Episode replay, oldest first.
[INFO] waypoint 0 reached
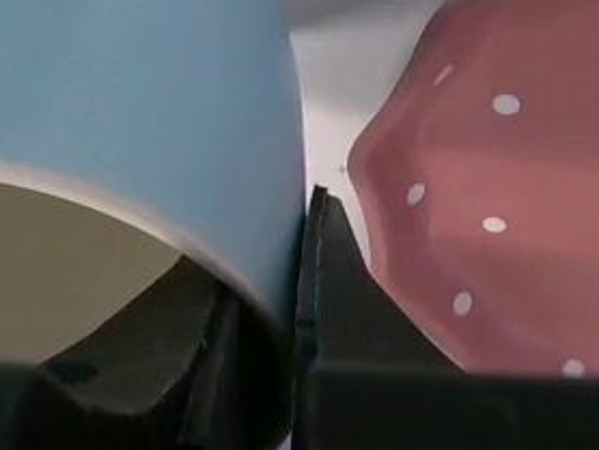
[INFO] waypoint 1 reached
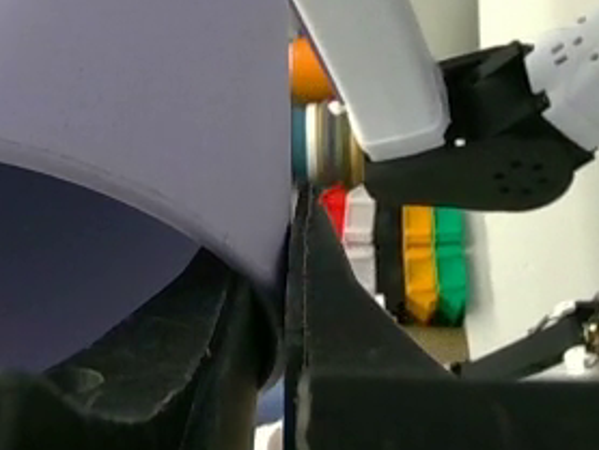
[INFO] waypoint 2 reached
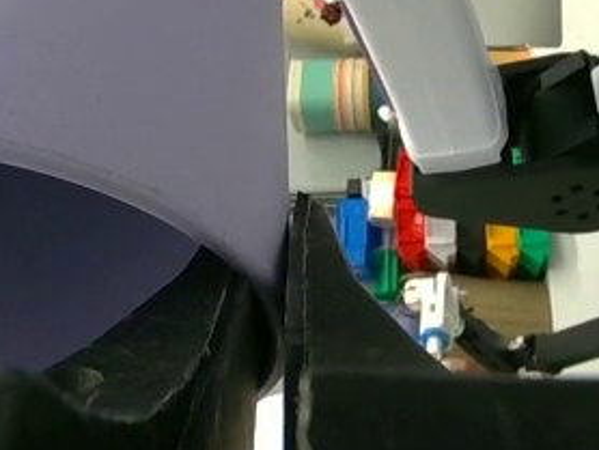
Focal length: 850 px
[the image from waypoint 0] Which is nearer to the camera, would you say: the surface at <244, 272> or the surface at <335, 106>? That would be the surface at <244, 272>.
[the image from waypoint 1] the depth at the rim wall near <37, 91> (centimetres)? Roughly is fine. Roughly 10 centimetres.
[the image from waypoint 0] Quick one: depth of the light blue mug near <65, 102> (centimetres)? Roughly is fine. 10 centimetres, roughly.
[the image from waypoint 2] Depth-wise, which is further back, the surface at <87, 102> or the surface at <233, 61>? The surface at <233, 61> sits farther back.
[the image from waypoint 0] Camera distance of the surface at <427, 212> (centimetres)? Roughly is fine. Looks like 23 centimetres.
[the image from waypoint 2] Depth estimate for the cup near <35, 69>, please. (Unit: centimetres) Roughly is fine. Close to 10 centimetres.
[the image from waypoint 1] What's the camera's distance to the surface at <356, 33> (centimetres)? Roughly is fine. 45 centimetres or so.
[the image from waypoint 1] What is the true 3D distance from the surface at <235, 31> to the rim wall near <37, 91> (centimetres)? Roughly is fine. I'd say 4 centimetres.
